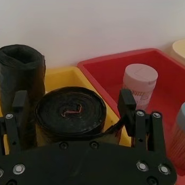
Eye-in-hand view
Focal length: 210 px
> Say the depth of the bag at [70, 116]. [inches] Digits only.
5.3
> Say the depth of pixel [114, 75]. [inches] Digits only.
16.7
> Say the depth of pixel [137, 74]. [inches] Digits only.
13.6
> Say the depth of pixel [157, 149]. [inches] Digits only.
5.4
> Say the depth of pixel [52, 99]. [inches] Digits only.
5.8
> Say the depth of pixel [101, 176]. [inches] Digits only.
4.1
